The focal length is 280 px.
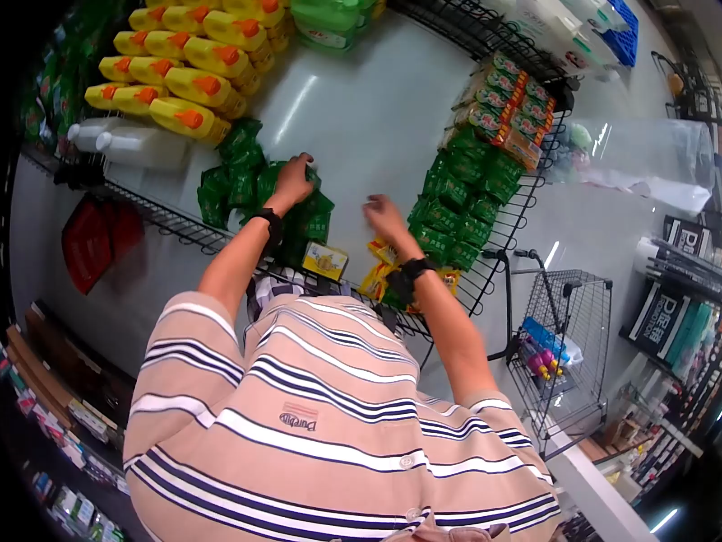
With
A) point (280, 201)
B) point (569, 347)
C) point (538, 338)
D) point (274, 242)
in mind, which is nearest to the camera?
point (280, 201)

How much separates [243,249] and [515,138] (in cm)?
63.5

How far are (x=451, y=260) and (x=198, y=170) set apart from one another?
68.1 centimetres

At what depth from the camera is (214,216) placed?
59.1 centimetres

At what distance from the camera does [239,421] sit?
0.16 m

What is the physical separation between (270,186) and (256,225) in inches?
8.98

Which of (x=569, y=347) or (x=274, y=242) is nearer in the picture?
(x=274, y=242)

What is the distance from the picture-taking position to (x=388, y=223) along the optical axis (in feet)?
1.74

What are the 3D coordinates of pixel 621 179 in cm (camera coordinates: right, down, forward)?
(99.7, -37.6, 67.2)

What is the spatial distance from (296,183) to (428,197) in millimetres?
318

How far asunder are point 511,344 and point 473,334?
104.9cm

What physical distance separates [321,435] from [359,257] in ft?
2.41

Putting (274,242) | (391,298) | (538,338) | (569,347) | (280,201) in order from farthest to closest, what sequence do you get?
(569,347)
(538,338)
(391,298)
(274,242)
(280,201)

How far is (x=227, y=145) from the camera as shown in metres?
0.54

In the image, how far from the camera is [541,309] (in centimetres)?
109.3

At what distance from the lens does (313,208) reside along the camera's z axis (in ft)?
2.09

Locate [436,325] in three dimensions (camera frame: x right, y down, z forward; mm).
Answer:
(120, 88, 429)

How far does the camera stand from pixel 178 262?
1195 millimetres

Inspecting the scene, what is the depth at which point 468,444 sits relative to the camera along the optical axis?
211 millimetres

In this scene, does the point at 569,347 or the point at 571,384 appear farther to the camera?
the point at 569,347

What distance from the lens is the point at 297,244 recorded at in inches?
25.52

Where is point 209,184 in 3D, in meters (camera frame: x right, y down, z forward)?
(-0.363, -0.203, 0.563)
